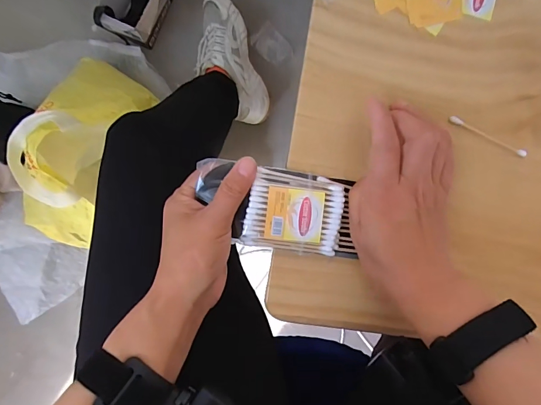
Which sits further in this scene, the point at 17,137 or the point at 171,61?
the point at 171,61

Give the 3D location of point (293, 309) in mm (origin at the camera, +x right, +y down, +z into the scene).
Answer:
(19, 87, 301)

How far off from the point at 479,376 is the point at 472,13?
0.889ft

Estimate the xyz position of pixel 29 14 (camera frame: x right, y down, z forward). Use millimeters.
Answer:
(-510, -399, 787)

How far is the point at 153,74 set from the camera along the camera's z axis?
2.473 feet

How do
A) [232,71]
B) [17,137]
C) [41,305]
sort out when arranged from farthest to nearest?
[41,305], [232,71], [17,137]

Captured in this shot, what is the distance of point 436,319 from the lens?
0.814 ft

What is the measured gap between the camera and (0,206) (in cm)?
72.2

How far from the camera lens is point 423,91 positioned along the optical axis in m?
0.298

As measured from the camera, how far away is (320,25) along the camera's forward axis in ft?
0.946

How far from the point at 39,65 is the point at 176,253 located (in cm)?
70.5

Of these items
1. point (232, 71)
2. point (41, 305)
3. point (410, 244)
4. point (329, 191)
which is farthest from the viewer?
point (41, 305)

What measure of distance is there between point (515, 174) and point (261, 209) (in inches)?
8.40

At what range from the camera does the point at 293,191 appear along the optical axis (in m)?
0.282

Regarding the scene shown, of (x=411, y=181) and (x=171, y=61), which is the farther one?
(x=171, y=61)

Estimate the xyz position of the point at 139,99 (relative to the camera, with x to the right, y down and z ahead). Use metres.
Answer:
(-0.210, -0.166, 0.596)

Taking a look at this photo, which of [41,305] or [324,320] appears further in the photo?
[41,305]

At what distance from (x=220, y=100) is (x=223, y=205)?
41.4cm

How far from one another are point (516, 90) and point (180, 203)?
28.7cm

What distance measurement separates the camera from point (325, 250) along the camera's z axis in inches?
11.28

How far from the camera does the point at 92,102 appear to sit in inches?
21.30

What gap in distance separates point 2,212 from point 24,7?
1.421ft

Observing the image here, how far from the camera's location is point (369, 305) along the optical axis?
0.984 feet
